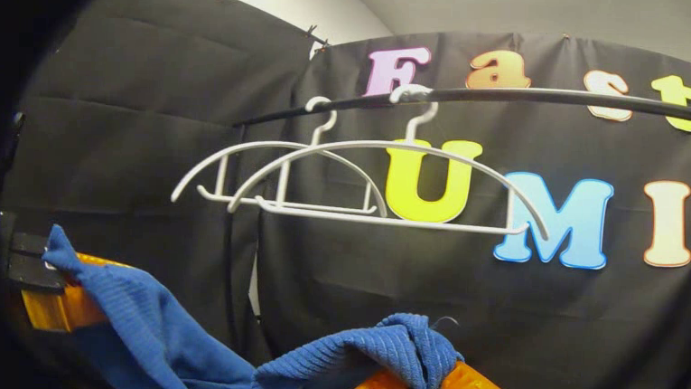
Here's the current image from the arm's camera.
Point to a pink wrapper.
There isn't a pink wrapper in this view.
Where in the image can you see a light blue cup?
The camera can't see the light blue cup from here.
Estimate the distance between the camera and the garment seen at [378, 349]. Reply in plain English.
About 10.2 cm from the camera.
